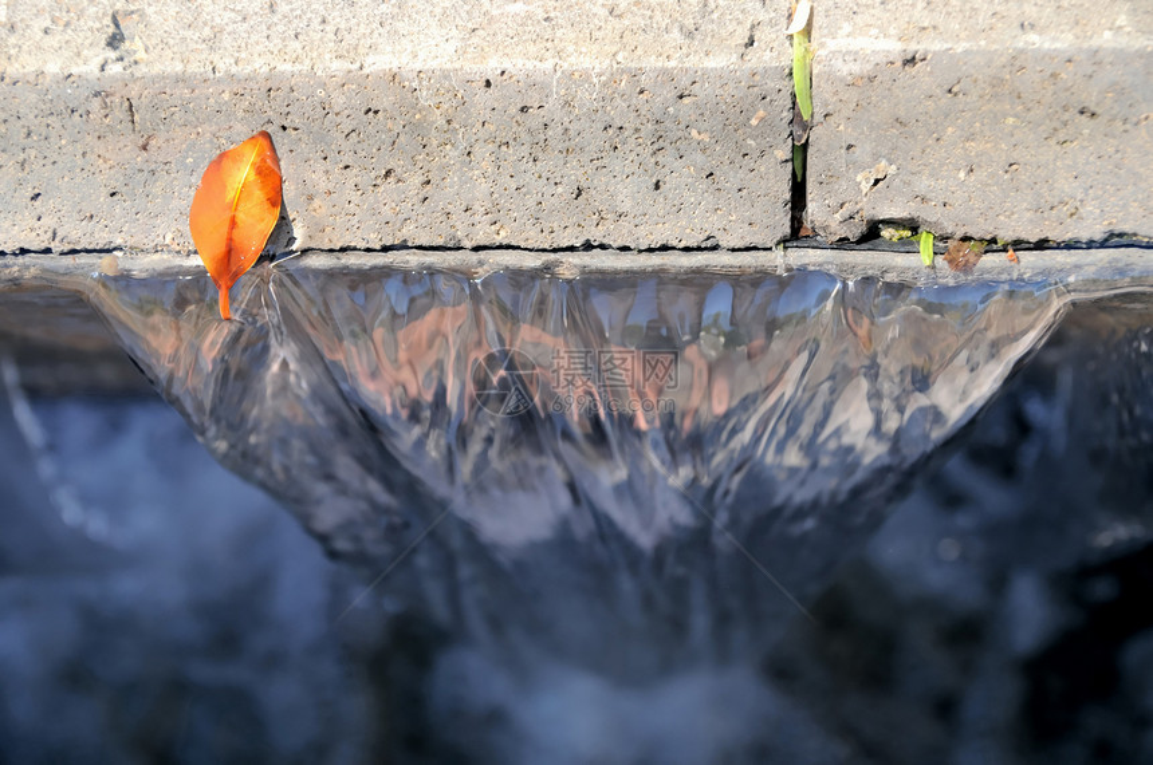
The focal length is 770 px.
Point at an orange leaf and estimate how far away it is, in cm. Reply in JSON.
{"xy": [236, 211], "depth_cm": 21.4}
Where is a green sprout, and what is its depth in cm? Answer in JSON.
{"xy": [802, 73], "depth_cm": 19.9}
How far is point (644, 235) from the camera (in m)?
0.219
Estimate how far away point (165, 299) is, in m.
0.231
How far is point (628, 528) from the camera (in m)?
0.228
